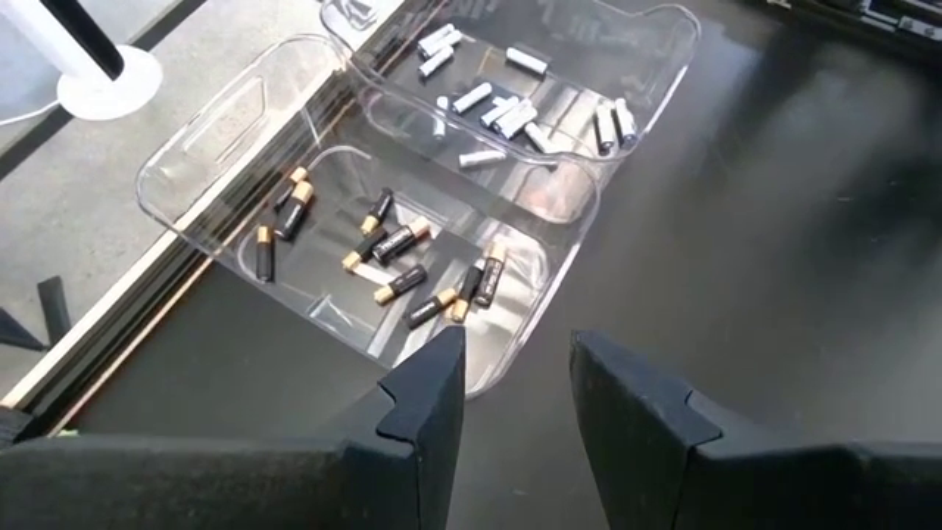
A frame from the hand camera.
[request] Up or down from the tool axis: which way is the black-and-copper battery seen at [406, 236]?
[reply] down
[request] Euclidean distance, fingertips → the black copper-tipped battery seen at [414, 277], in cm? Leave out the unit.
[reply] 26.7
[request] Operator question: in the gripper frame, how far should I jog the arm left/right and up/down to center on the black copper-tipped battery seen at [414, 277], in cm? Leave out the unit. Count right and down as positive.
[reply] [-5.8, 7.7]
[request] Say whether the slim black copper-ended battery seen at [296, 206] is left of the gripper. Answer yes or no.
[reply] yes
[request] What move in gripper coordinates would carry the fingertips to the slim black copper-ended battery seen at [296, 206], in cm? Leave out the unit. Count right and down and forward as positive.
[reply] [-15.7, 2.9, 28.5]
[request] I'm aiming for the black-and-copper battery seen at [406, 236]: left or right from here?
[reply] left
